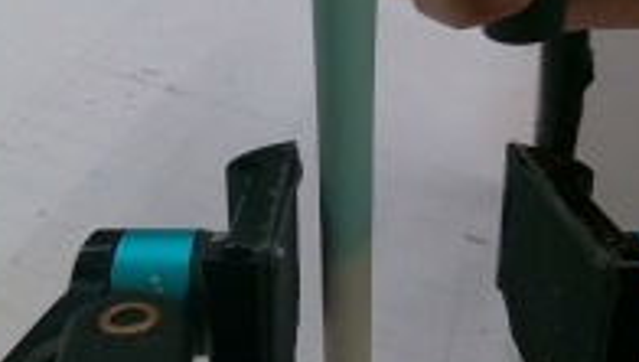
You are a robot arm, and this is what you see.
1. Estimate the camera's range to the point at [471, 288].
297 millimeters
2. I'd like the distance from the camera to the point at [301, 17].
462 millimeters
3. Can you tell how far the point at [27, 275] is from the camera?
264 millimeters
4. Please tell me the depth of the point at [340, 145] as seen from the camera.
90 millimeters
5. Distance to the point at [278, 50] exceeds distance to the point at [467, 207] by how much?
85 millimeters
